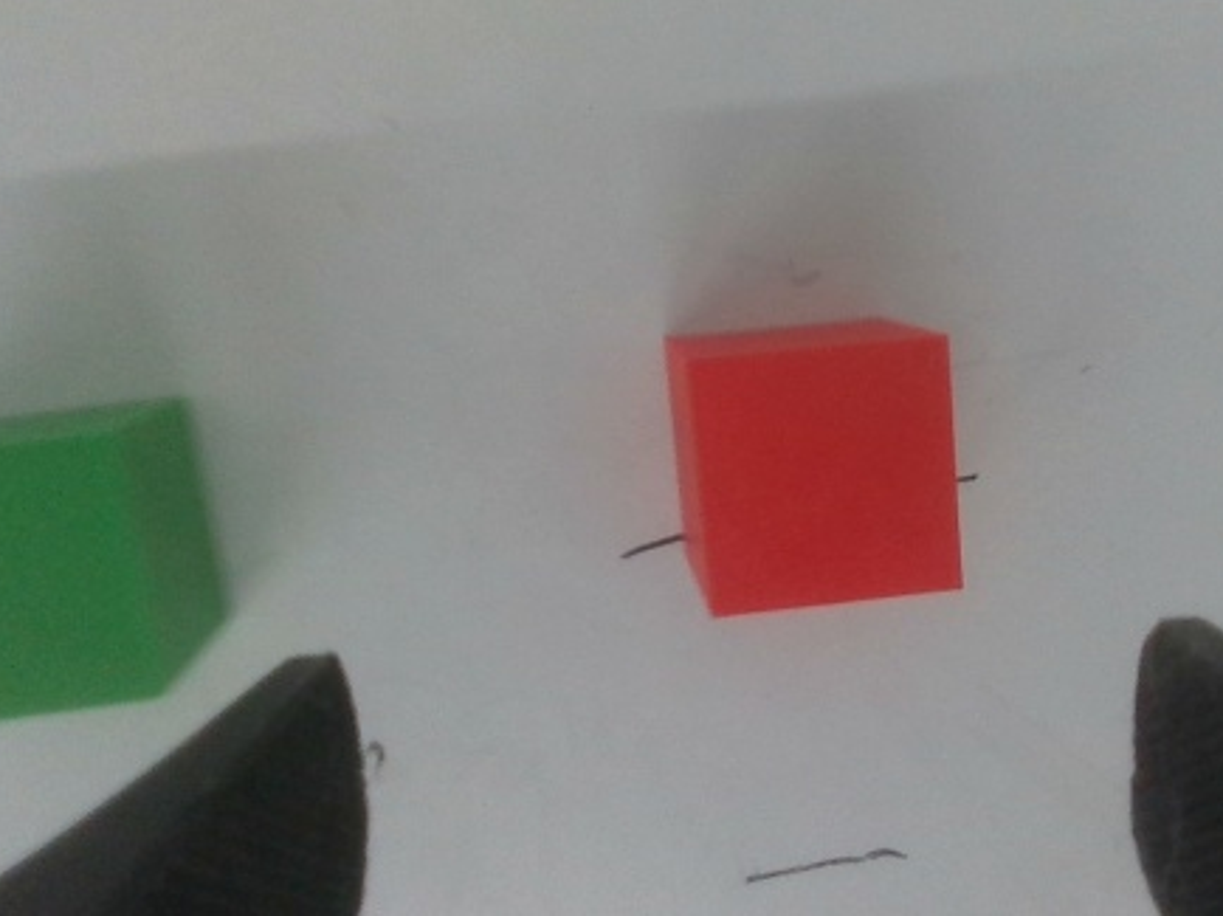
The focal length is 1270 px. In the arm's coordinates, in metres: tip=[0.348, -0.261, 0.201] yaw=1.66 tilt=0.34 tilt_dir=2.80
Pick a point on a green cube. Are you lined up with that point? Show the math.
Green cube: pixel (15, 559)
Going straight down, the gripper lands at: (644, 496)
Gap right in the image ≈ -0.109 m
Gap up in the image ≈ 0.003 m
Image right, in the arm's axes = (cos(yaw), sin(yaw)) = (cos(1.66), sin(1.66)) = (-0.089, 0.996)
Image up, in the arm's axes = (-sin(yaw), cos(yaw)) = (-0.996, -0.089)
Move = gap right × image right + gap up × image up = -0.109 × (-0.089, 0.996) + 0.003 × (-0.996, -0.089) = (0.007, -0.109) m
Goal = tip + move = (0.348, -0.261) + (0.007, -0.109) = (0.355, -0.370) m
Length of the move = √(0.007² + (-0.109)²) = 0.109 m
Lined up (within 0.02 m)? 0.109 ≥ 0.02, so no
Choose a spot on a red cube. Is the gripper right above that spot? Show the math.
Red cube: pixel (812, 466)
Going straight down, the gripper lands at: (644, 496)
Gap right in the image ≈ 0.023 m
Gap up in the image ≈ 0.013 m
Image right, in the arm's axes = (cos(yaw), sin(yaw)) = (cos(1.66), sin(1.66)) = (-0.089, 0.996)
Image up, in the arm's axes = (-sin(yaw), cos(yaw)) = (-0.996, -0.089)
Move = gap right × image right + gap up × image up = 0.023 × (-0.089, 0.996) + 0.013 × (-0.996, -0.089) = (-0.015, 0.022) m
Goal = tip + move = (0.348, -0.261) + (-0.015, 0.022) = (0.333, -0.239) m
Length of the move = √((-0.015)² + 0.022²) = 0.027 m
Lined up (within 0.02 m)? 0.027 ≥ 0.02, so no
